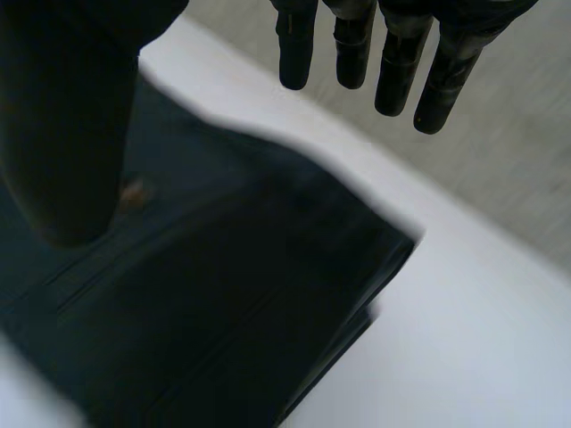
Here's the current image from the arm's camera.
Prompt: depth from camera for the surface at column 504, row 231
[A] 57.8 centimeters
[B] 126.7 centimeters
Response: A

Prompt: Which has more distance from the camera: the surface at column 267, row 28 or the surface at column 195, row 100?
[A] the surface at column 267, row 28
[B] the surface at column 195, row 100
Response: A

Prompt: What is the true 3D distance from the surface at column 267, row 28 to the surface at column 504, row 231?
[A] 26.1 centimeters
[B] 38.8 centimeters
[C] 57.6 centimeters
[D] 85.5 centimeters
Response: C

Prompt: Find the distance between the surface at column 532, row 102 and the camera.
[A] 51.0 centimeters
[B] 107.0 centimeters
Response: A

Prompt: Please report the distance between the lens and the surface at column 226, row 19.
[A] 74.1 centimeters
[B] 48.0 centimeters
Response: A

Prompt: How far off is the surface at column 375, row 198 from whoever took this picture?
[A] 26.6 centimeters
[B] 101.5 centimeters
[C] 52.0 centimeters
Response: C

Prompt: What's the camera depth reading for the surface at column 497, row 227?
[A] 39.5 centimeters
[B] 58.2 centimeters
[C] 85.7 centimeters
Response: B

